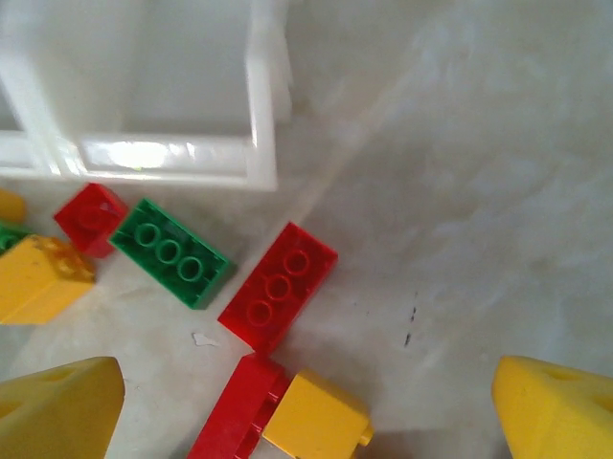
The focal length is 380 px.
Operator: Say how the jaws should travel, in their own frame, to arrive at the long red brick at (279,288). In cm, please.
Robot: Left 1.4 centimeters, down 3.8 centimeters, forward 9.5 centimeters.
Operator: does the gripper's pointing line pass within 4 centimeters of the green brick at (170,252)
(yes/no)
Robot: No.
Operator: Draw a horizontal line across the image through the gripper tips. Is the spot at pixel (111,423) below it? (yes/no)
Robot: Yes.
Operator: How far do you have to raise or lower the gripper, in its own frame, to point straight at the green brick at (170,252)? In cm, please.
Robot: Down 2.8 centimeters.
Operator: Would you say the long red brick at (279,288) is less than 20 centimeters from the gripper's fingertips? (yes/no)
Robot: Yes.
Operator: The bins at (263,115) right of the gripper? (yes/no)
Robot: No.
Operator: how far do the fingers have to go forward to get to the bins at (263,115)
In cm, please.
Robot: About 11.2 centimeters.
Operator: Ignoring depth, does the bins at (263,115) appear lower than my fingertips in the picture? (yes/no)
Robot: No.
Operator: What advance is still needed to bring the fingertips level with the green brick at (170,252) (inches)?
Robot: About 4.5 inches.
